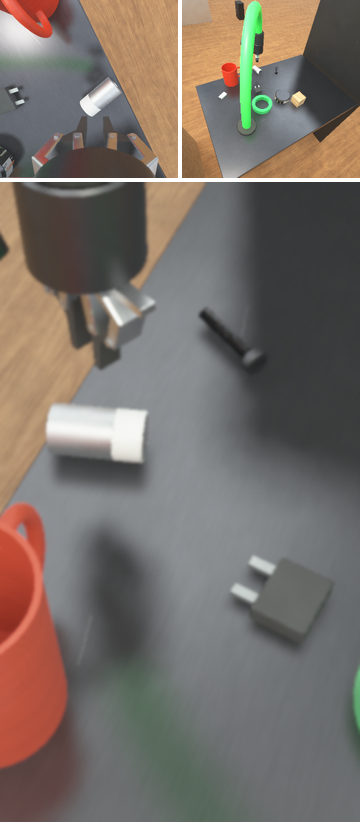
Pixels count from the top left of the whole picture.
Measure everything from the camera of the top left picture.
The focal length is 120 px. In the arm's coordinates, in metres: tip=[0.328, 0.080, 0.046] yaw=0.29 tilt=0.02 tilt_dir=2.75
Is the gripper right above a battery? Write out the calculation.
Battery: pixel (100, 97)
Where the gripper would land: (95, 100)
Gap right in the picture ≈ 0.007 m
Gap up in the picture ≈ 0.005 m
Picture right, in the arm's axes = (cos(yaw), sin(yaw)) = (cos(0.29), sin(0.29)) = (0.958, 0.286)
Picture up, in the arm's axes = (-sin(yaw), cos(yaw)) = (-0.286, 0.958)
Move = gap right × picture right + gap up × picture up = 0.007 × (0.958, 0.286) + 0.005 × (-0.286, 0.958) = (0.005, 0.007) m
Target = tip + move = (0.328, 0.080) + (0.005, 0.007) = (0.333, 0.087) m
Length of the move = √(0.005² + 0.007²) = 0.009 m
Lined up (within 0.02 m)? 0.009 < 0.02, so yes
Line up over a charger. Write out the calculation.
Charger: pixel (5, 100)
Where the gripper would land: (95, 100)
Gap right in the picture ≈ -0.152 m
Gap up in the picture ≈ -0.009 m
Picture right, in the arm's axes = (cos(yaw), sin(yaw)) = (cos(0.29), sin(0.29)) = (0.958, 0.286)
Picture up, in the arm's axes = (-sin(yaw), cos(yaw)) = (-0.286, 0.958)
Move = gap right × picture right + gap up × picture up = -0.152 × (0.958, 0.286) + (-0.009) × (-0.286, 0.958) = (-0.143, -0.052) m
Target = tip + move = (0.328, 0.080) + (-0.143, -0.052) = (0.185, 0.028) m
Length of the move = √((-0.143)² + (-0.052)²) = 0.152 m
Already lined up (within 0.02 m)? 0.152 ≥ 0.02, so no
